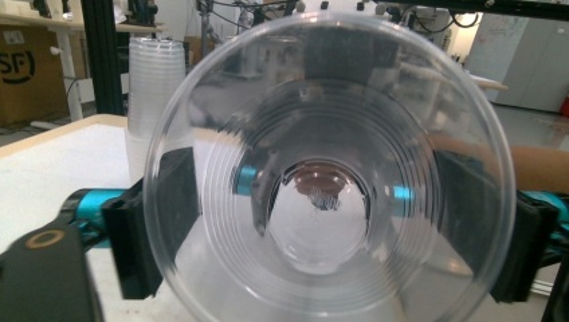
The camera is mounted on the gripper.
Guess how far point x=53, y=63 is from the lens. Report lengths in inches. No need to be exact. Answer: That's 78 inches.
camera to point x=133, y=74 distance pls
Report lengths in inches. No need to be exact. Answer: I'd estimate 11 inches.
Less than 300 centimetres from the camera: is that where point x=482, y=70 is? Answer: no
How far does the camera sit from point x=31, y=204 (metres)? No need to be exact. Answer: Its depth is about 0.32 metres.
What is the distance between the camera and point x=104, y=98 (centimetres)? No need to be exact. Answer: The camera is 122 centimetres from point x=104, y=98.
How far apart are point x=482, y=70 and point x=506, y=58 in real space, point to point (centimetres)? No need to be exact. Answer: It's about 32 centimetres.
